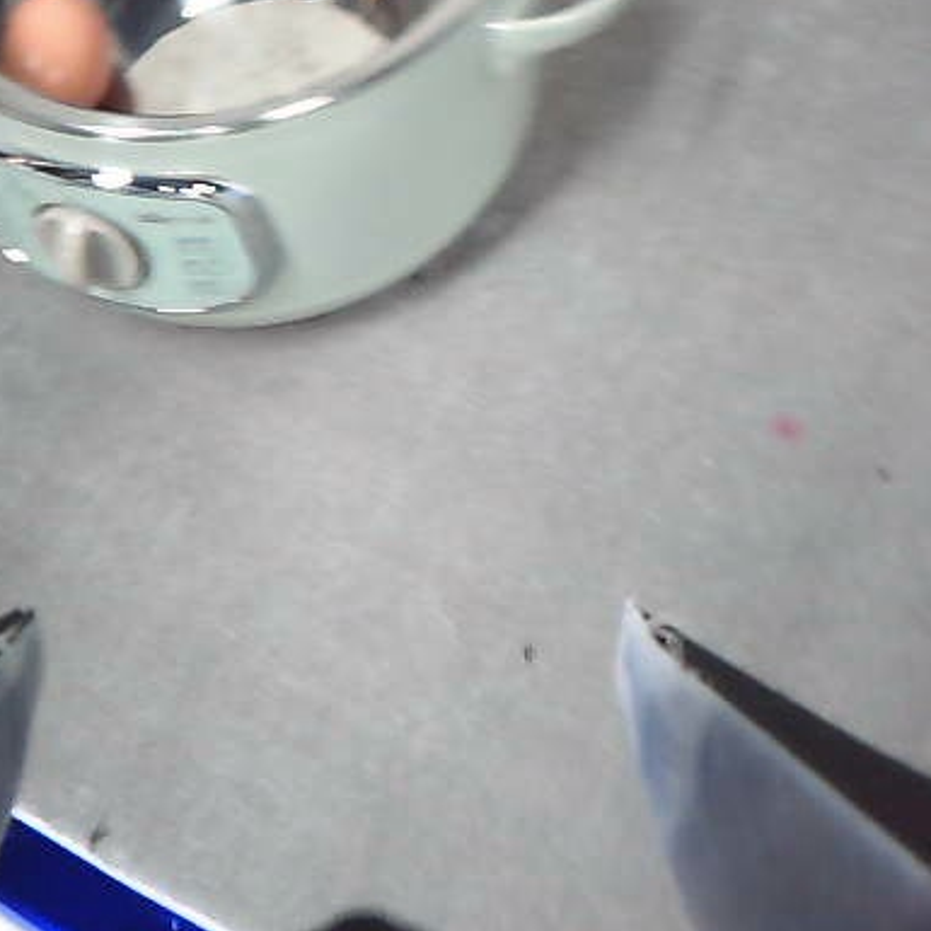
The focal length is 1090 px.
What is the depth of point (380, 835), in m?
0.367
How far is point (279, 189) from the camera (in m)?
0.353
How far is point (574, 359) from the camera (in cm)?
43.5
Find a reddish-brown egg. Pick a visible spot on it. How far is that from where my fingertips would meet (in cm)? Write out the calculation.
Where the fingertips would meet: pixel (349, 637), depth: about 13.4 cm
Reddish-brown egg: pixel (59, 47), depth: about 41.6 cm
Forward = object depth - fingertip depth = 41.6 - 13.4 = 28.2 cm
Right of the fingertips: about -11.1 cm
Down from the fingertips: about -17.0 cm
Straight-line distance = sqrt(forward^2 + right^2 + down^2) = sqrt(28.2^2 + (-11.1)^2 + (-17.0)^2) = 34.7 cm
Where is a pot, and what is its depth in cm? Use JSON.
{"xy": [238, 68], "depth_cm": 47.1}
